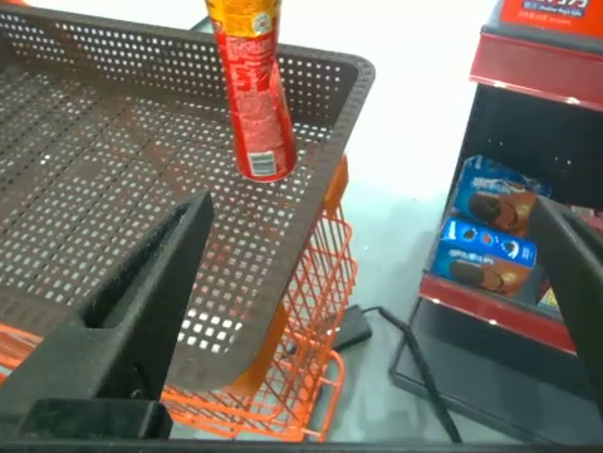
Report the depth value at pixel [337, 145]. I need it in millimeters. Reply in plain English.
From the viewpoint of this photo, pixel [337, 145] is 349mm away.
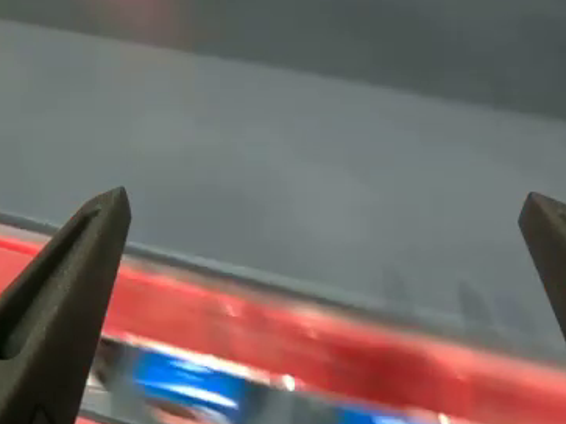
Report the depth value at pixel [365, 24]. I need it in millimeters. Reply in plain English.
From the viewpoint of this photo, pixel [365, 24] is 369mm away.
